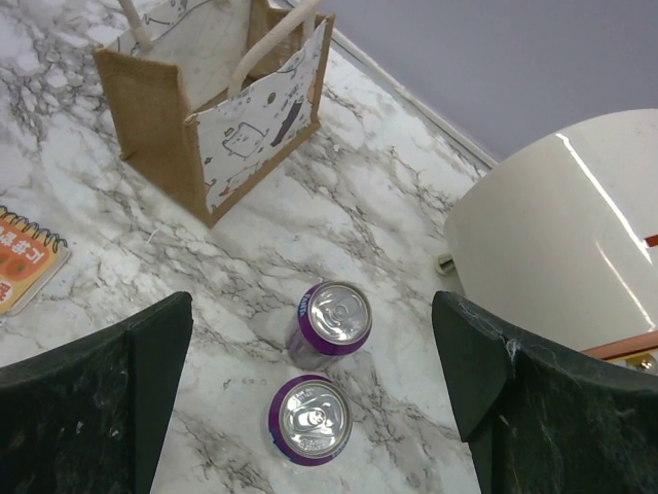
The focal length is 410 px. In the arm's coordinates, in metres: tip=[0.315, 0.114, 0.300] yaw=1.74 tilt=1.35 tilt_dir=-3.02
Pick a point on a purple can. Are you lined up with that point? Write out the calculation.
Purple can: at (309, 421)
Spot straight below the gripper: (255, 395)
Offset right in the image ≈ 0.033 m
Offset up in the image ≈ -0.030 m
Image right, in the arm's axes = (cos(yaw), sin(yaw)) = (cos(1.74), sin(1.74)) = (-0.168, 0.986)
Image up, in the arm's axes = (-sin(yaw), cos(yaw)) = (-0.986, -0.168)
Move = offset right × image right + offset up × image up = 0.033 × (-0.168, 0.986) + (-0.030) × (-0.986, -0.168) = (0.024, 0.038) m
New position = tip + move = (0.315, 0.114) + (0.024, 0.038) = (0.339, 0.152) m
Distance to move = √(0.024² + 0.038²) = 0.045 m
Lined up (within 0.02 m)? 0.045 ≥ 0.02, so no
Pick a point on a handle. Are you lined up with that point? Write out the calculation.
Handle: at (304, 15)
Spot straight below the gripper: (255, 395)
Offset right in the image ≈ 0.002 m
Offset up in the image ≈ 0.247 m
Image right, in the arm's axes = (cos(yaw), sin(yaw)) = (cos(1.74), sin(1.74)) = (-0.168, 0.986)
Image up, in the arm's axes = (-sin(yaw), cos(yaw)) = (-0.986, -0.168)
Move = offset right × image right + offset up × image up = 0.002 × (-0.168, 0.986) + 0.247 × (-0.986, -0.168) = (-0.244, -0.040) m
New position = tip + move = (0.315, 0.114) + (-0.244, -0.040) = (0.071, 0.074) m
Distance to move = √((-0.244)² + (-0.040)²) = 0.247 m
Lined up (within 0.02 m)? 0.247 ≥ 0.02, so no
